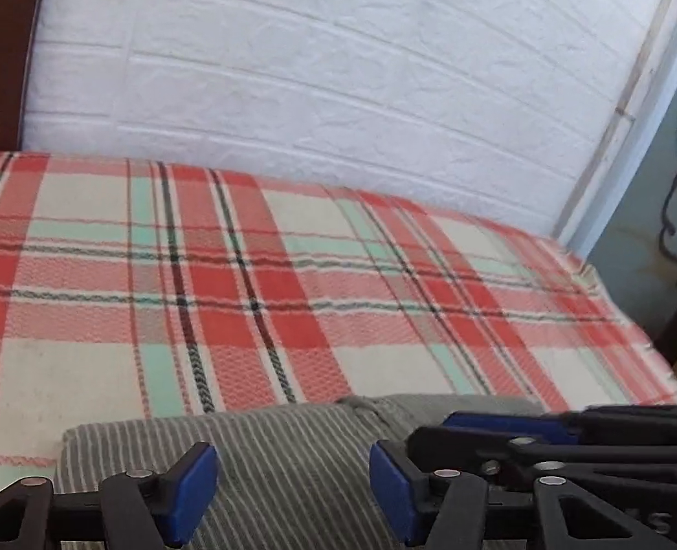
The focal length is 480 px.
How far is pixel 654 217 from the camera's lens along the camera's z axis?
2.786ft

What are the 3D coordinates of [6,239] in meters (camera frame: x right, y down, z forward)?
(-0.232, -0.033, 0.285)

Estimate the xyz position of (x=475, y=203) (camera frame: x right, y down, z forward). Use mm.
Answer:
(200, -107, 689)

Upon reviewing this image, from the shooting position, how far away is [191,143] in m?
0.50

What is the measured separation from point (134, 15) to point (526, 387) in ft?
1.59

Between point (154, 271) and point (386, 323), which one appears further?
point (386, 323)

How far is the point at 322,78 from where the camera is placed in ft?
1.67

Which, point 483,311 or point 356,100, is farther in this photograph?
point 356,100

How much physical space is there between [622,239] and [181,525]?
97.1cm

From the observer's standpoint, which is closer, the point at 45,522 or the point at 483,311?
the point at 45,522

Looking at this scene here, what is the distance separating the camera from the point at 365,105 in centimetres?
54.4

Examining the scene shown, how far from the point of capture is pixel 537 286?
0.52 meters

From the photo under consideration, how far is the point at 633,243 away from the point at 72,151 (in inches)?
38.59

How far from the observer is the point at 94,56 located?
0.40 m

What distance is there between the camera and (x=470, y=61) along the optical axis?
0.55m

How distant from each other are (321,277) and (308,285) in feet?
0.05

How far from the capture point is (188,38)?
429 mm

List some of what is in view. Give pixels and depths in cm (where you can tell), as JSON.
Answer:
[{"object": "folded grey striped garment", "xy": [277, 453]}, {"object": "white brick wall", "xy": [342, 59], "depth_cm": 50.2}]
